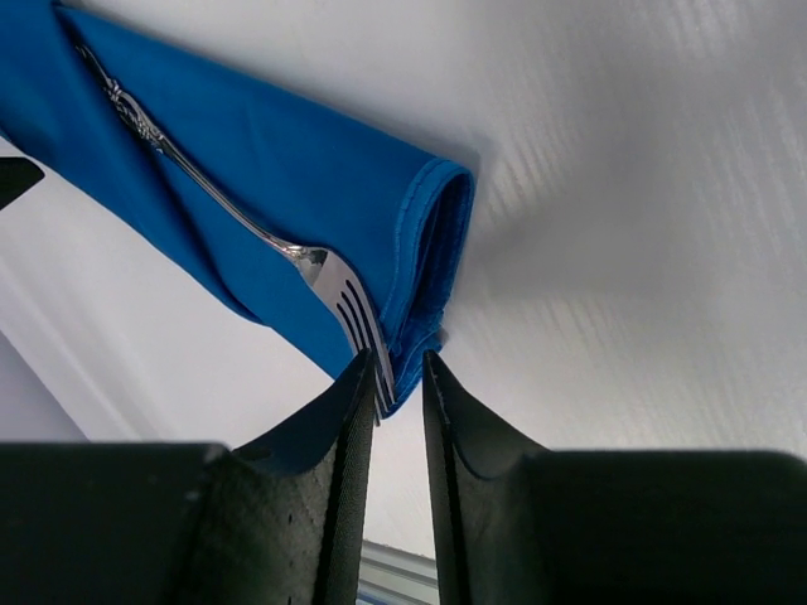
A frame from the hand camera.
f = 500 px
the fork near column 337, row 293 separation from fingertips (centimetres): 3.7
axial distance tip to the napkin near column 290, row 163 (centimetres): 5.3
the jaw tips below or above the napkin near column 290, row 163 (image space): below
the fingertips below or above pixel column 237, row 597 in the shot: above
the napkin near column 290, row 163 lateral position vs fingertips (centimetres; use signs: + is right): -3.4
